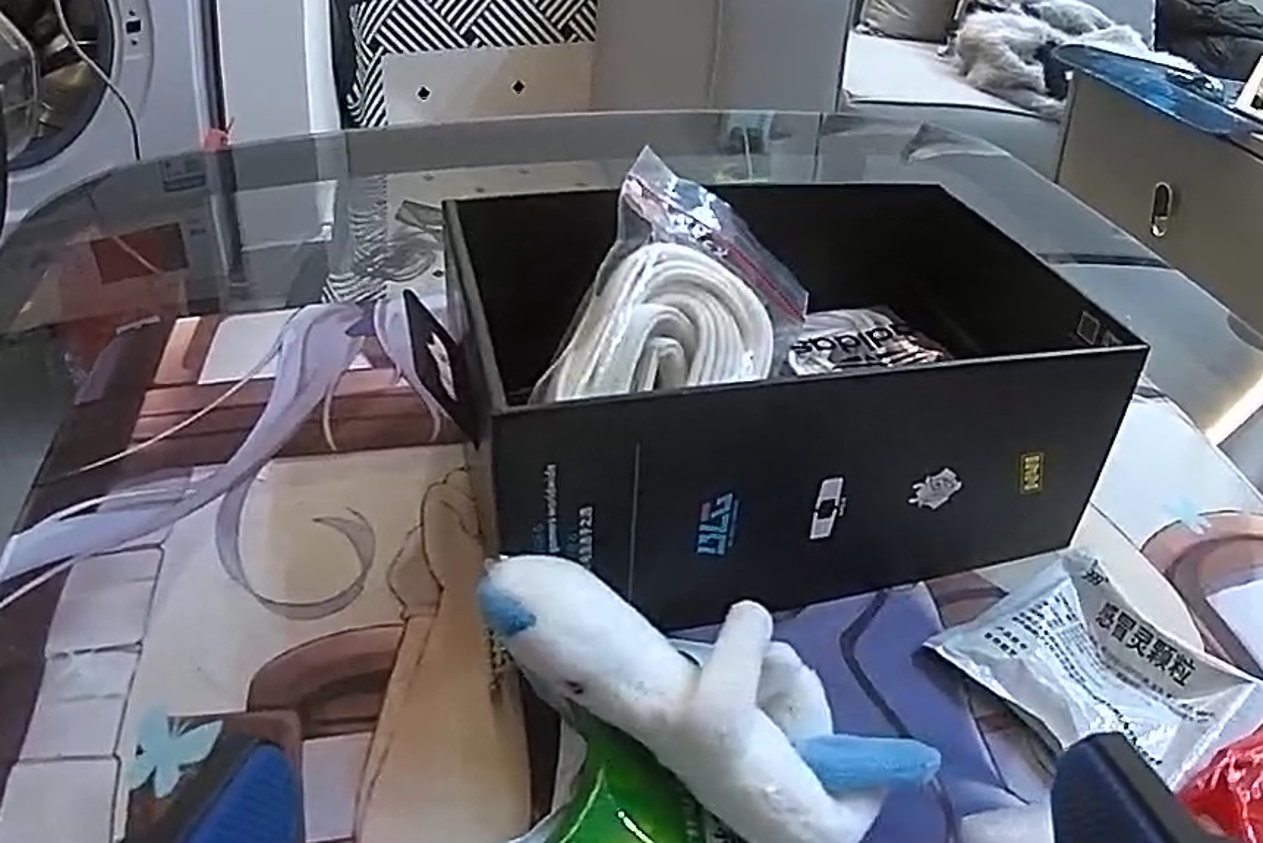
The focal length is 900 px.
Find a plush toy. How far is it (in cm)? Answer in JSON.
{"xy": [737, 723], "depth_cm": 16.4}
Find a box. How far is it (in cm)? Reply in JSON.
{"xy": [786, 491], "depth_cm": 21.2}
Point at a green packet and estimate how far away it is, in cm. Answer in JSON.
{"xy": [623, 836], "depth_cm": 16.6}
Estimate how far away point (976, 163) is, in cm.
62.2
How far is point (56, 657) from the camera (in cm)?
20.1
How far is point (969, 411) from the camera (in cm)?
21.5
